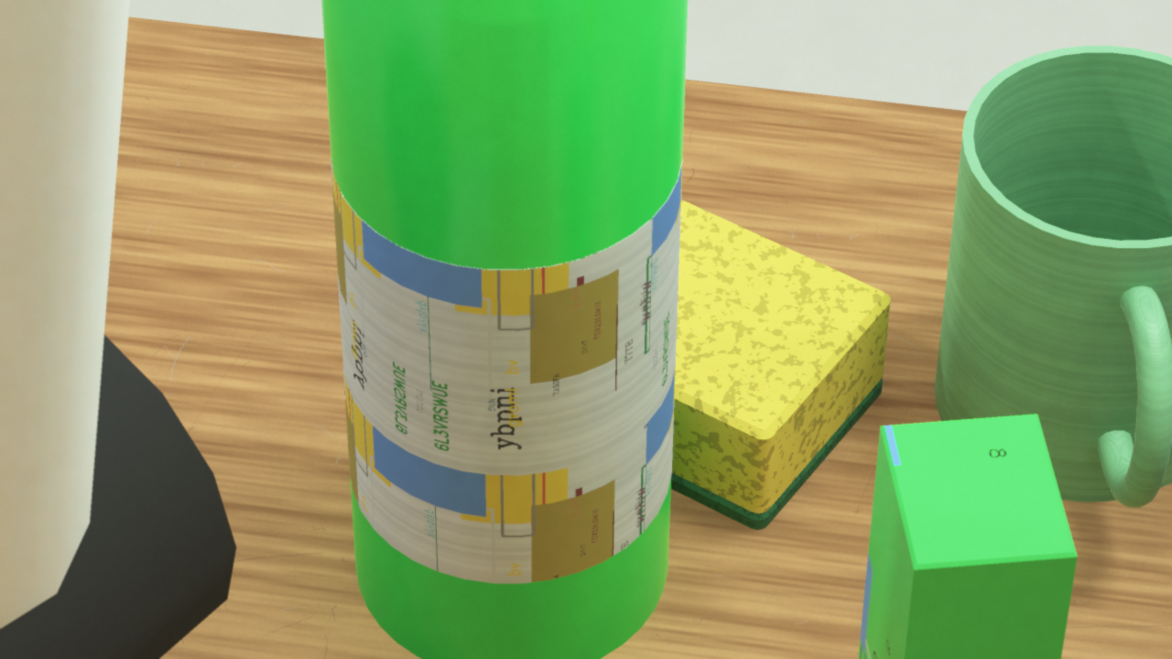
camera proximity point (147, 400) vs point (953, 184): point (147, 400)
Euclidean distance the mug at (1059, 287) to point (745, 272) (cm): 10
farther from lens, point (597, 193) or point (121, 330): point (121, 330)
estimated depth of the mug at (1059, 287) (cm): 95
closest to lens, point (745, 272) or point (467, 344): point (467, 344)
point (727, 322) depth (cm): 100
